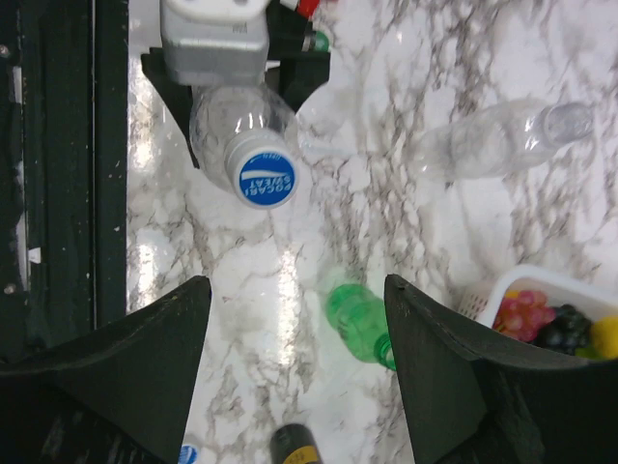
Prompt: Estimate the distance from the camera to point (x=562, y=202). Reply in plain English.
Response: It's about 51.0 centimeters away.

Prompt: In this picture, how far from the camera is point (x=384, y=328)? Reply in plain English.
Response: Approximately 33.2 centimeters.

Prompt: depth check: point (x=125, y=440) beyond point (x=187, y=428)?
Response: No

Prompt: What's the distance from my viewpoint to point (x=440, y=109)? Reply in plain English.
Response: It's about 46.5 centimeters away.

Prompt: what depth is point (x=499, y=274) at
Reply in plain English.
Response: Around 50.2 centimeters.

Prompt: How far does point (x=421, y=172) lie from the point of view of this shot? Reply in plain English.
Response: Depth: 46.8 centimeters.

